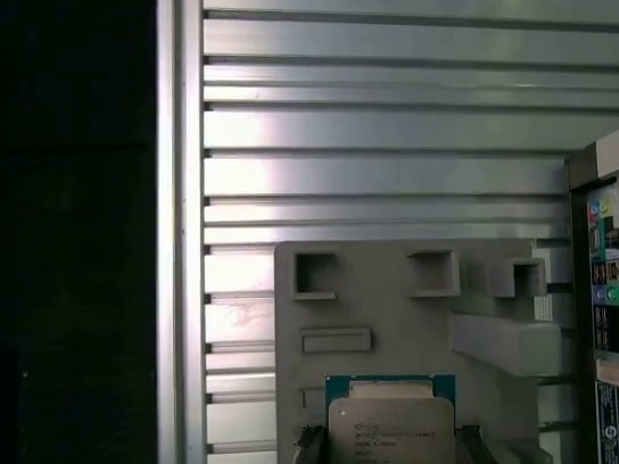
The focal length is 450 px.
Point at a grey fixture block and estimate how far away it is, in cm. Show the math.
Pixel: (525, 349)
Opposite edges: (503, 368), (508, 319)
Size in pixels = √((508 − 503)² + (368 − 319)²) = 49 px
Actual size ≈ 2.8 cm
Distance from the camera = focal length × actual size / size in pixels = 450 × 2.8 / 49 = 25.7 cm
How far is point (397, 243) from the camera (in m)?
0.375
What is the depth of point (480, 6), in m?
0.399
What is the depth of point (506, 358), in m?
0.246
